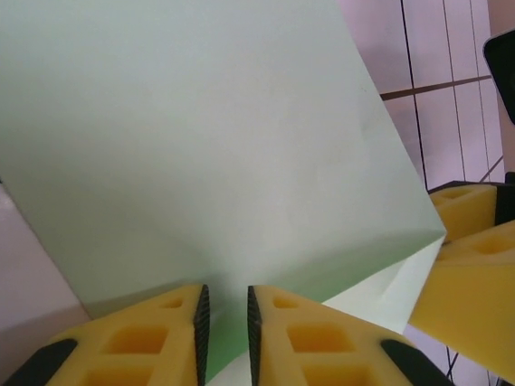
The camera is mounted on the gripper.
> From where this photo was taken, how far away is the paper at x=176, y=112 in millimetres?
99 millimetres.
> What vertical offset, in the gripper frame, lies between the paper and the gripper's approach axis in millimetres?
Up 43 millimetres.
> How much left-right adjustment before the fingers are lined up with the paper in millimetres?
Left 15 millimetres.
